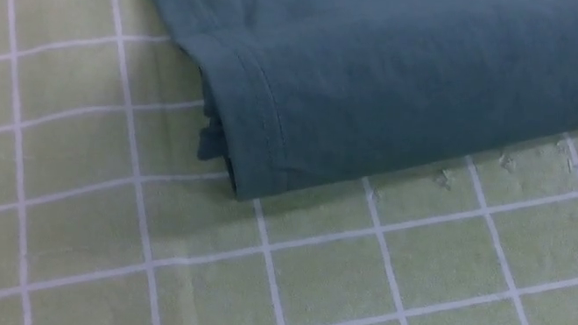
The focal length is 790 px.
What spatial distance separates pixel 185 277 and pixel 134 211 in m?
0.038

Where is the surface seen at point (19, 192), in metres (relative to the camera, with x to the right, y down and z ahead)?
(-0.114, 0.013, 0.348)

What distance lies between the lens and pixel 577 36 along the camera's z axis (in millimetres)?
339

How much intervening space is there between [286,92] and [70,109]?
11.2cm

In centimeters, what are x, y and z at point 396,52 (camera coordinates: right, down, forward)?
(4.4, -4.5, 32.6)

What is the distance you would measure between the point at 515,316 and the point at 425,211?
6.0 cm

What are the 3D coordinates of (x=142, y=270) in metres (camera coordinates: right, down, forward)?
(-0.060, 0.044, 0.328)

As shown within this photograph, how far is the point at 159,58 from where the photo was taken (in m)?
0.388

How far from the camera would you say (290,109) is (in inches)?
12.46

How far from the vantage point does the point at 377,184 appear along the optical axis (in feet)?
1.149

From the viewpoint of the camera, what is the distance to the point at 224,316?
1.040 ft

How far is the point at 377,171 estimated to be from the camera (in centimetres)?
34.2

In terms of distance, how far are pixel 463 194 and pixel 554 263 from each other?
0.162 feet

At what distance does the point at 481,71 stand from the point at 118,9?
183 millimetres

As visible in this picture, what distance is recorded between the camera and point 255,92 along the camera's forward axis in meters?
0.315

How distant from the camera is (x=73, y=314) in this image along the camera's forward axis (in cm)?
31.8

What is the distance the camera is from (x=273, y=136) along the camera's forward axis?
318mm

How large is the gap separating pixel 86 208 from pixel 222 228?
58 mm
